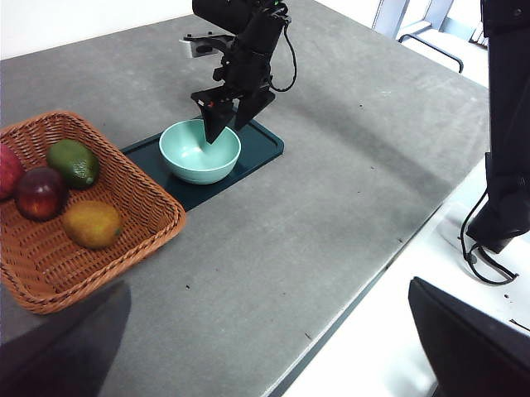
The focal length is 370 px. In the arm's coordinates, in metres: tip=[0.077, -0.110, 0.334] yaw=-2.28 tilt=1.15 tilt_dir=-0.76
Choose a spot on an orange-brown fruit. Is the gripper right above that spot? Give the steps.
Orange-brown fruit: pixel (91, 224)
Spot straight below the gripper: below the picture
Offset right in the picture ≈ -0.188 m
Offset up in the picture ≈ 0.229 m
Picture right, in the arm's axes = (cos(yaw), sin(yaw)) = (cos(-2.28), sin(-2.28)) = (-0.651, -0.759)
Picture up, in the arm's axes = (-sin(yaw), cos(yaw)) = (0.759, -0.651)
Move = offset right × picture right + offset up × picture up = -0.188 × (-0.651, -0.759) + 0.229 × (0.759, -0.651) = (0.296, -0.006) m
New position = tip + move = (0.077, -0.110) + (0.296, -0.006) = (0.373, -0.116) m
Distance to move = √(0.296² + (-0.006)²) = 0.296 m
Lined up (within 0.02 m)? 0.296 ≥ 0.02, so no
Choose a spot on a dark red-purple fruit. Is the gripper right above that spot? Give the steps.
Dark red-purple fruit: pixel (40, 192)
Spot straight below the gripper: below the picture
Offset right in the picture ≈ -0.258 m
Offset up in the picture ≈ 0.266 m
Picture right, in the arm's axes = (cos(yaw), sin(yaw)) = (cos(-2.28), sin(-2.28)) = (-0.651, -0.759)
Picture up, in the arm's axes = (-sin(yaw), cos(yaw)) = (0.759, -0.651)
Move = offset right × picture right + offset up × picture up = -0.258 × (-0.651, -0.759) + 0.266 × (0.759, -0.651) = (0.370, 0.023) m
New position = tip + move = (0.077, -0.110) + (0.370, 0.023) = (0.447, -0.087) m
Distance to move = √(0.370² + 0.023²) = 0.371 m
Lined up (within 0.02 m)? 0.371 ≥ 0.02, so no
